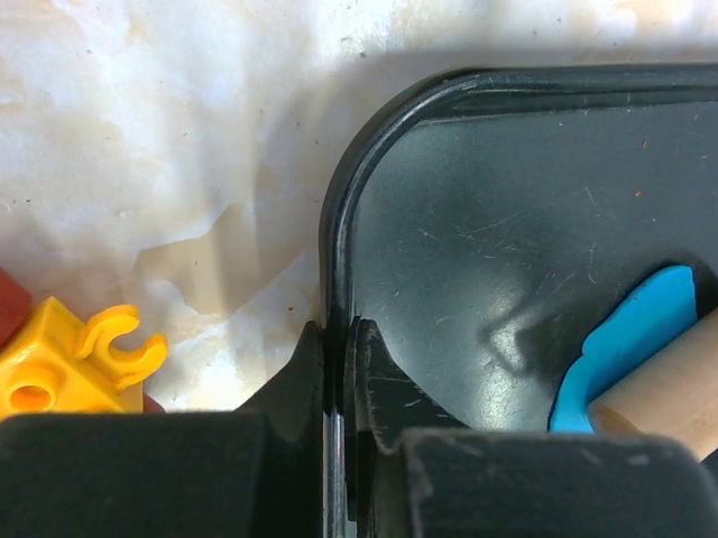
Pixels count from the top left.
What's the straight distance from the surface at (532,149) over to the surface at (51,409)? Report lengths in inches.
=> Around 6 in.
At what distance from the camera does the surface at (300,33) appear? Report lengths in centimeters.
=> About 11 cm.
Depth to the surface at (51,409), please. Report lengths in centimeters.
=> I'd estimate 10 cm.
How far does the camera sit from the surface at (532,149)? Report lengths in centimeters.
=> Estimated at 15 cm.
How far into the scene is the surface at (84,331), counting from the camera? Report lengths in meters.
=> Looks like 0.11 m.
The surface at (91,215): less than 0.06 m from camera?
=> no
